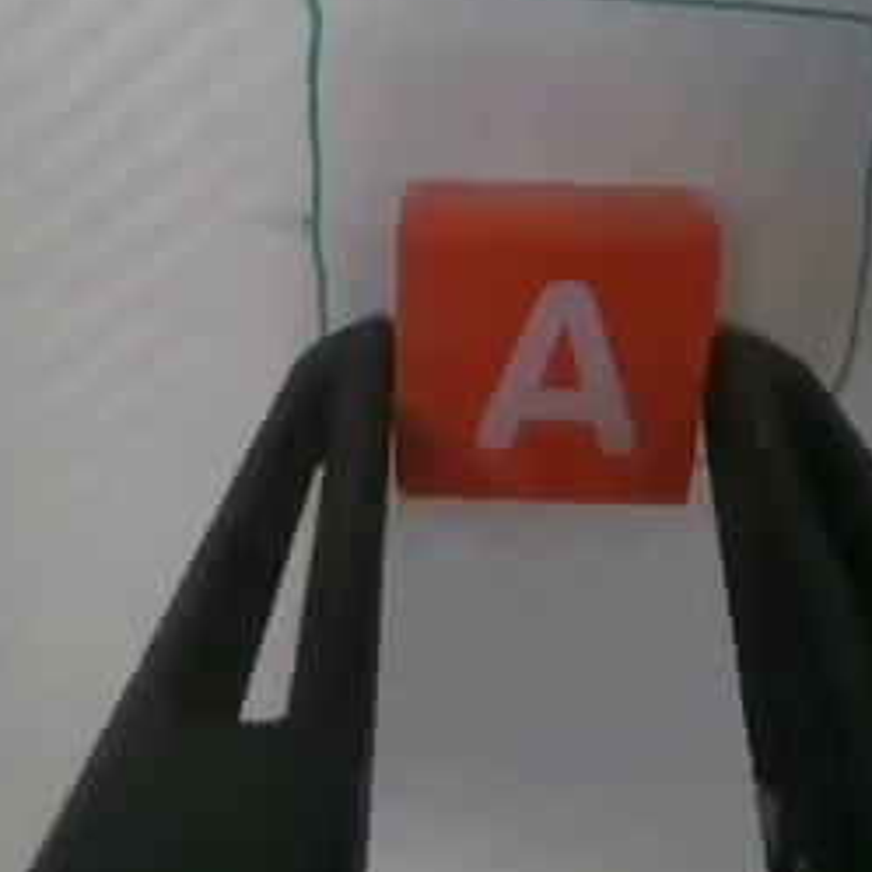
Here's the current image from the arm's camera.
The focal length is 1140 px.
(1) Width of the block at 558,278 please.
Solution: Around 1.2 in, I'd say.
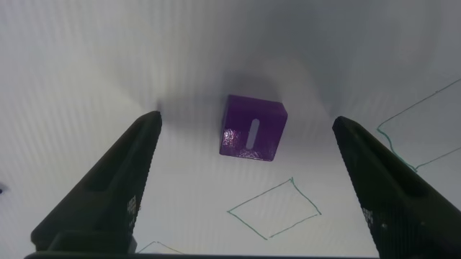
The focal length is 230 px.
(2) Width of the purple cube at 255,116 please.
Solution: Around 1.2 in, I'd say.
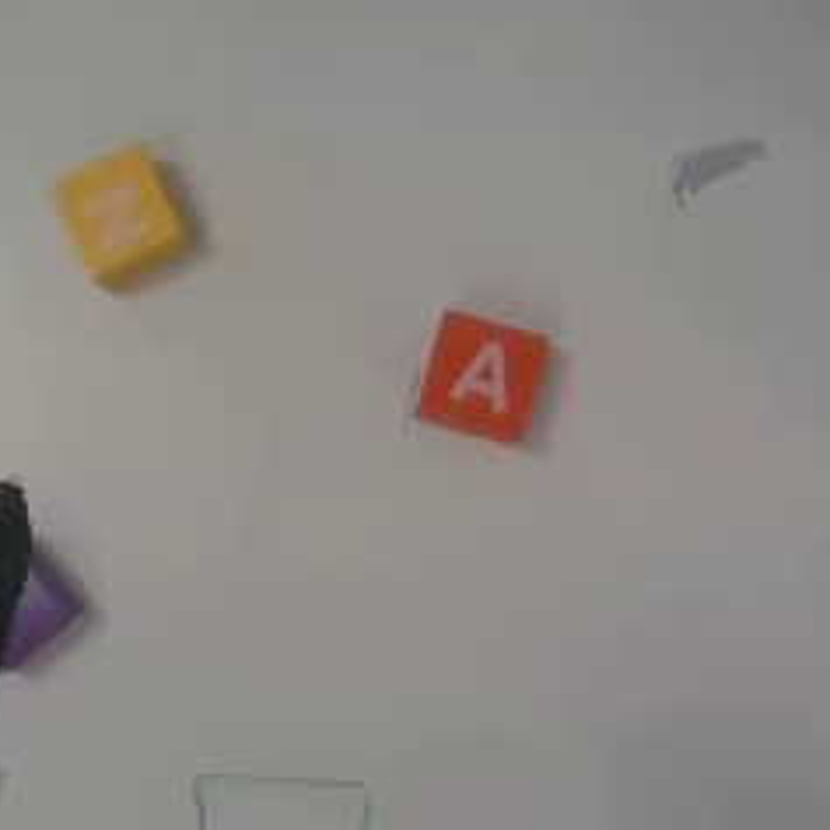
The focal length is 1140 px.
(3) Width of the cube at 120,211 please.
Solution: Around 1.1 in, I'd say.
